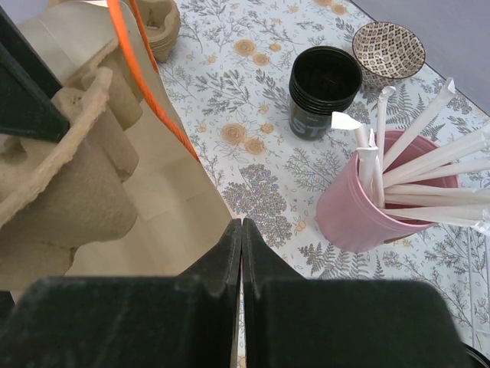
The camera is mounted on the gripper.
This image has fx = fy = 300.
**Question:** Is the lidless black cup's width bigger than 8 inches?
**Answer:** no

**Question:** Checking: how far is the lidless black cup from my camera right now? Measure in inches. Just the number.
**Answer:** 17.2

